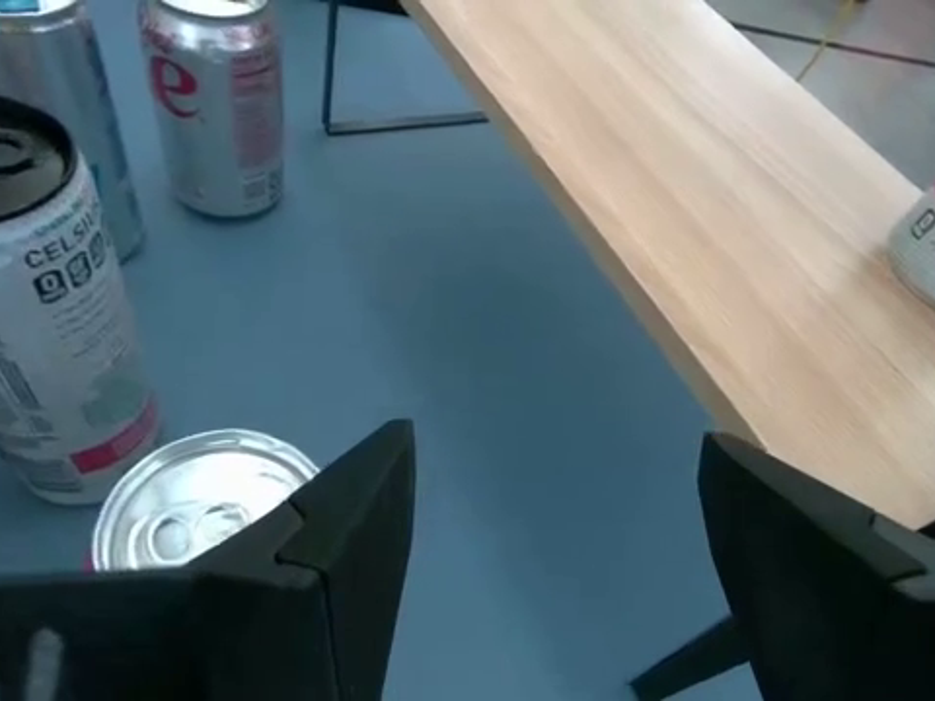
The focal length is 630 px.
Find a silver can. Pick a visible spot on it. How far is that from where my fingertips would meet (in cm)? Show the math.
Where the fingertips would meet: pixel (571, 462), depth ≈ 10.9 cm
Silver can: pixel (209, 37), depth ≈ 29.5 cm
Forward = object depth − fingertip depth = 29.5 − 10.9 = 18.6 cm
Right of the fingertips ≈ -15.3 cm
Down from the fingertips ≈ -16.8 cm
Straight-line distance = √(forward² + right² + down²) = √(18.6² + (-15.3)² + (-16.8)²) = 29.4 cm
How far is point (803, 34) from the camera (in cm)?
330.0
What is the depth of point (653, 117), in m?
0.287
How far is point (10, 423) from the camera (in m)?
0.207
